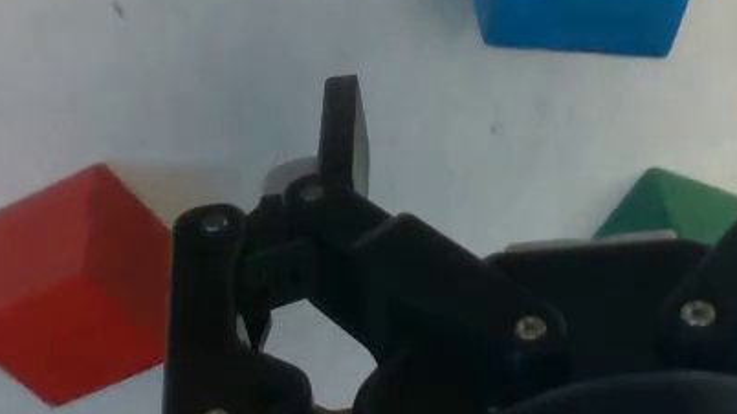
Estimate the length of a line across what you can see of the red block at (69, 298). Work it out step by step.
Physical size ≈ 6.6 cm
Edge pixels: (23, 200), (110, 384)
Size in the image = √((110 - 23)² + (384 - 200)²) = 204 px
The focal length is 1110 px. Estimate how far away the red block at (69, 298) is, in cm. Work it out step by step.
Depth = focal length · physical size / size in the image = 1110 · 6.6 / 204 = 35.9 cm
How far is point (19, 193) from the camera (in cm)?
36.8
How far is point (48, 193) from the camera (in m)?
0.36
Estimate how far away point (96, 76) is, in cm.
33.8
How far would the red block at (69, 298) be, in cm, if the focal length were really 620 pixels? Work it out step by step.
Depth = focal length · physical size / size in the image = 620 · 6.6 / 204 = 20.1 cm
